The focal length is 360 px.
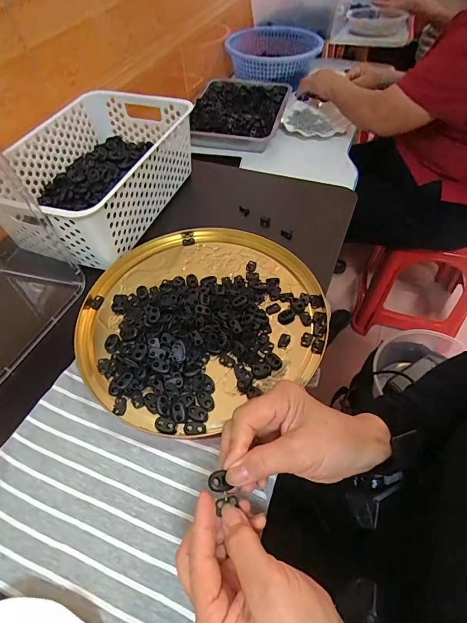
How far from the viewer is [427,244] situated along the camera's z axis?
0.986 meters

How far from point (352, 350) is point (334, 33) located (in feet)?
3.524

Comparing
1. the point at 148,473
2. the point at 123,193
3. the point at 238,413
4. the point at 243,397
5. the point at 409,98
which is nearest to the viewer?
the point at 238,413

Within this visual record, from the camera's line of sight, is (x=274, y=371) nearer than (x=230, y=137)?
Yes

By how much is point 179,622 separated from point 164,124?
0.661 metres

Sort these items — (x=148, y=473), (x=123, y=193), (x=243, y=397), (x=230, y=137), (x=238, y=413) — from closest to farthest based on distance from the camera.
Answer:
(x=238, y=413) → (x=148, y=473) → (x=243, y=397) → (x=123, y=193) → (x=230, y=137)

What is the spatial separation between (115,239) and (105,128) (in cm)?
29.7

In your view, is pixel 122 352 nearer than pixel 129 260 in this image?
Yes

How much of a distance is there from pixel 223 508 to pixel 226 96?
1.035 meters

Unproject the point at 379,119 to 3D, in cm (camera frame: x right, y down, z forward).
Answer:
(31.3, -41.1, 77.9)

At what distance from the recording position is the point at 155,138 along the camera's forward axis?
651 mm

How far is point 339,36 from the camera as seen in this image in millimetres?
1198

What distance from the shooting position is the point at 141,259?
0.509 meters

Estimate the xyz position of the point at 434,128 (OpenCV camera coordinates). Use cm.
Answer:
(41.6, -37.9, 75.2)

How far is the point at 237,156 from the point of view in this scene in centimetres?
92.0

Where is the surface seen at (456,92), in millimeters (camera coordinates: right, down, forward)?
(417, -408, 677)

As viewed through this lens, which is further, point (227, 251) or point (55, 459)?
point (227, 251)

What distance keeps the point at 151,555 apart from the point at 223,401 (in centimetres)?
14.6

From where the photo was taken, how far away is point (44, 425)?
1.237 ft

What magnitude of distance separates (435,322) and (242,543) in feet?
3.763

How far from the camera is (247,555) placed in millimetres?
230

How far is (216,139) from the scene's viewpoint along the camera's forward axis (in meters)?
0.881

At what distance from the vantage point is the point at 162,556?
0.302 m
